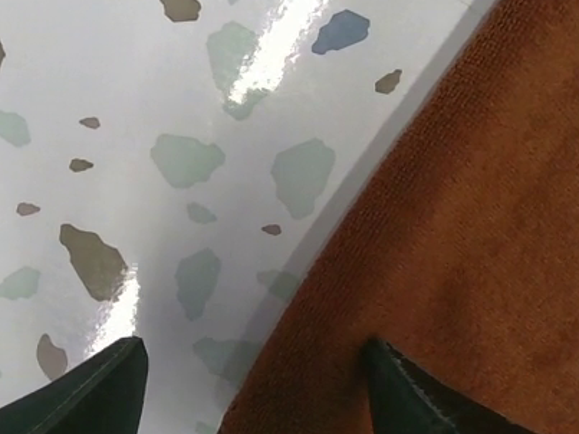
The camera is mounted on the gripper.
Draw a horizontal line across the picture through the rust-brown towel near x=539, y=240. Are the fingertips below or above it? Below
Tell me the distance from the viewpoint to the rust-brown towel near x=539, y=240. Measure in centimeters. About 15.3 cm
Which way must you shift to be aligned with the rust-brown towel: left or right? Right
